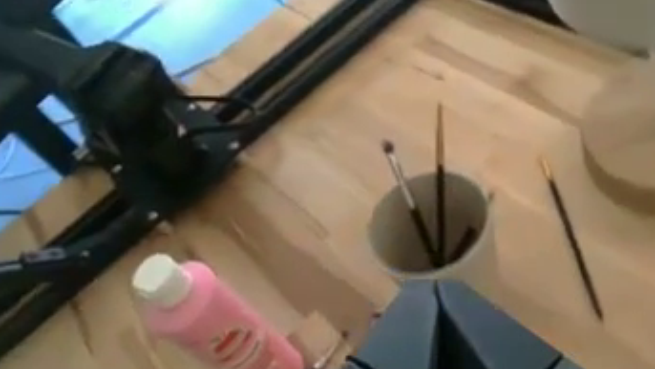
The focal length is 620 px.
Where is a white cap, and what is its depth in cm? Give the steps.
Location: (163, 280)
Edges: (141, 263), (179, 301)
Size in the image = sqrt((179 - 141)**2 + (301 - 263)**2) = 54 px
True size ~ 3.2 cm
Depth = focal length * true size / size in the image = 620 * 3.2 / 54 = 36.7 cm
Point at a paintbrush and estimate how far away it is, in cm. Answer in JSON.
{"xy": [570, 232], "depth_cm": 47.6}
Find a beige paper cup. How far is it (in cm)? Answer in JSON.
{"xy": [396, 243], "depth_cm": 42.0}
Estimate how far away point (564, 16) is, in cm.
36.4
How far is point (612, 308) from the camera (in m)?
0.431
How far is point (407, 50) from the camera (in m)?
0.674
